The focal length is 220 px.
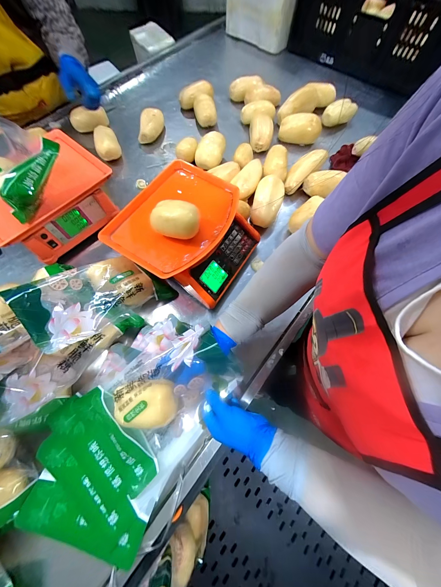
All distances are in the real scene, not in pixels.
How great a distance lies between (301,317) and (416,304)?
0.331m

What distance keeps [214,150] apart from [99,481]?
845mm

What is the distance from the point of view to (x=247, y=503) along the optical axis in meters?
0.558

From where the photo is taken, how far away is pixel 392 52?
83.2 cm

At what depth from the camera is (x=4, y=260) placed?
587 mm

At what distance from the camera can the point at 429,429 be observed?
15.2cm

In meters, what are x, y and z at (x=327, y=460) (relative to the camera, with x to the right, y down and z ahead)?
(0.150, 0.235, 0.305)

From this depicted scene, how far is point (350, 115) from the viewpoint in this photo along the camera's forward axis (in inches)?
30.66

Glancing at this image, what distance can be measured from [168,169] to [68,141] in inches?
11.71

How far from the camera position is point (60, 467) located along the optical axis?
1.251ft

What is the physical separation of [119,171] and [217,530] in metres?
1.052

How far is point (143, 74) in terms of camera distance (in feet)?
3.070

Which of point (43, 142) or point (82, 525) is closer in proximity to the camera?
point (82, 525)

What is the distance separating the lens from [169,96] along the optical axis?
0.915 m

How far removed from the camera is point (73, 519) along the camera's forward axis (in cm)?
35.9

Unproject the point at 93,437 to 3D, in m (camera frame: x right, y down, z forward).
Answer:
(-0.235, 0.268, 0.402)

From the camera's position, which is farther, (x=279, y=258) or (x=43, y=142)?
(x=43, y=142)

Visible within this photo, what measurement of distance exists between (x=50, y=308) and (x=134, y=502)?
360 mm

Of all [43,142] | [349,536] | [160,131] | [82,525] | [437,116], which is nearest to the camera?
[437,116]

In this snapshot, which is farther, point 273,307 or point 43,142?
point 43,142

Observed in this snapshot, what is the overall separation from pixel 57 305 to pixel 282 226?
0.573 metres

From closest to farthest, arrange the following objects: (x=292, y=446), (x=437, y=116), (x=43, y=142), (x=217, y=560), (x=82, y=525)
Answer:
1. (x=437, y=116)
2. (x=292, y=446)
3. (x=82, y=525)
4. (x=43, y=142)
5. (x=217, y=560)

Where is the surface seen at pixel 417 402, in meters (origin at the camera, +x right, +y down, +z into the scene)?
(0.148, 0.082, 0.163)
